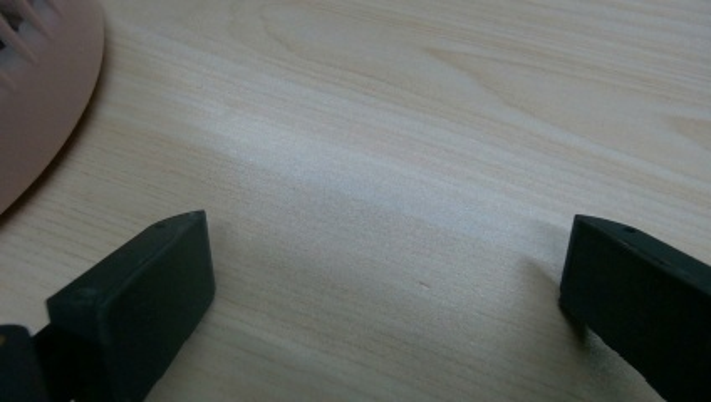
How far do you reckon the surface at (686, 242) is from the surface at (205, 248) (meters)? Leave out the unit.
Answer:
0.131
How far do you reckon the surface at (445, 79) is from the surface at (267, 156) (meters)? Leave out the unit.
Answer:
0.070
How far do you reckon the surface at (342, 233) is from the surface at (123, 34) (meters)? Leave out the unit.
Answer:
0.122
Is the surface at (205, 248) farther from the camera than the surface at (342, 233), or is it the other way around?
Answer:
surface at (342, 233)
Let me know the depth of the surface at (267, 156). Use meters. Leave out the unit.
Answer:
0.117
Estimate how far from the lens the surface at (358, 270) is. Use meters. Leave out the unit.
Answer:
0.100
I'd like to know how much farther the surface at (123, 34) is than the surface at (686, 242) from where the camera is. Use meters. Leave out the unit.
Answer:
0.039
